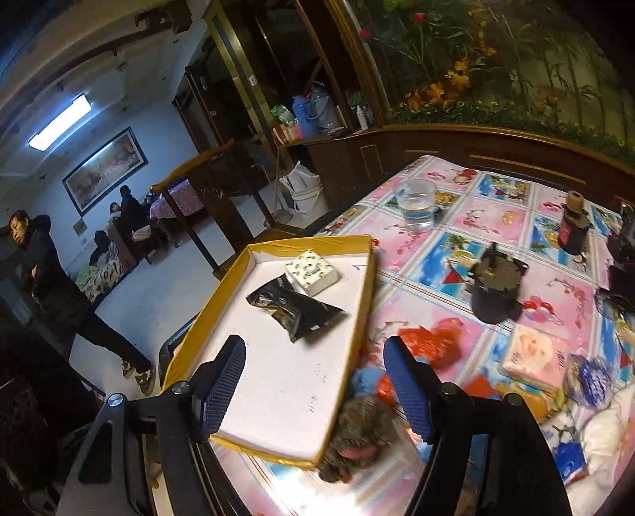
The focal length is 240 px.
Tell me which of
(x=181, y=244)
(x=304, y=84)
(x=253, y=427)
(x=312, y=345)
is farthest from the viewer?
(x=181, y=244)

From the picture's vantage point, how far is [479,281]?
21.1cm

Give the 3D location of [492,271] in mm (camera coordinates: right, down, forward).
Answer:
(191, -3, 209)

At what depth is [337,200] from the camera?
1882 millimetres

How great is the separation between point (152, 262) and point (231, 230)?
3.125m

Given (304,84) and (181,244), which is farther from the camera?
(181,244)

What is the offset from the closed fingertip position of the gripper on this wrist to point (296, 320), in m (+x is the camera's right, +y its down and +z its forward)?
(-0.021, 0.020, 0.159)

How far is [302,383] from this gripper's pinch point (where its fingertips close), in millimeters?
157

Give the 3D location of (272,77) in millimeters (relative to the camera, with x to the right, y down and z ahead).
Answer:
(-376, -1799, 1668)

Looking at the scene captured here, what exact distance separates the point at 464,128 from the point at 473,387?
4.093ft

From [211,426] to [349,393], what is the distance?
0.177m

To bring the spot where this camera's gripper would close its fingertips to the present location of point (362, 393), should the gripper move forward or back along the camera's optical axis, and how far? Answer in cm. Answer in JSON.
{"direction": "forward", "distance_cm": 8.1}

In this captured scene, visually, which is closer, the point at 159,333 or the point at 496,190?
the point at 496,190

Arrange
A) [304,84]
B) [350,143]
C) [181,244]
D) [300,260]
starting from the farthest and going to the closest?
[181,244] > [304,84] > [350,143] > [300,260]

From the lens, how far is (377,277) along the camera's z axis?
0.351 metres

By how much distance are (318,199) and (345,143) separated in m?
0.647

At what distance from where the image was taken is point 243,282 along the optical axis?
1.417 ft

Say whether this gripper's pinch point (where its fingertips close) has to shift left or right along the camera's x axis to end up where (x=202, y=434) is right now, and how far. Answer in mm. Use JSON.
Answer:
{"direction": "left", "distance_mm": 34}

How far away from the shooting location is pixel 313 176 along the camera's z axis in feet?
6.383

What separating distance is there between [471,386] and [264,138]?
252.9 centimetres

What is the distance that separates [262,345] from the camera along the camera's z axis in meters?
0.315

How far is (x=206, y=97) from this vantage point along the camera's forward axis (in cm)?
271.3

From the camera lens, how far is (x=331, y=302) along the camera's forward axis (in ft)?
1.114

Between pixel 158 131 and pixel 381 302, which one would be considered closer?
pixel 381 302

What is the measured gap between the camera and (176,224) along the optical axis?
10.906 feet

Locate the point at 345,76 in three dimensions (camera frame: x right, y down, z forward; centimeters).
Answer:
(21.5, -133.7, 123.5)

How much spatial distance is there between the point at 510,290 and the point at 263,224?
2.636 metres
